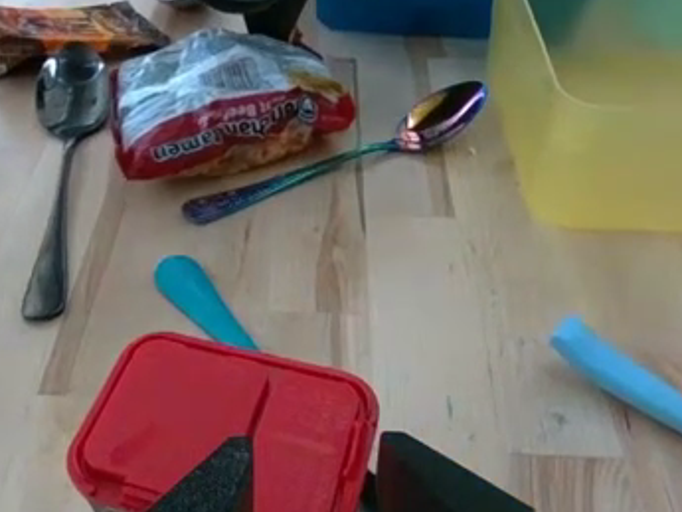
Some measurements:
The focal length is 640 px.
Operator: Someone facing the camera is told to glance toward the ramen packet at pixel (228, 97). With 12 o'clock straight ahead, should they glance nearer 3 o'clock or 9 o'clock?
Robot: 3 o'clock
Operator: If the hand sits mid-frame, which side of it, left or right, has more room to spare because of the red-lidded container at pixel (198, 392)?
Robot: right
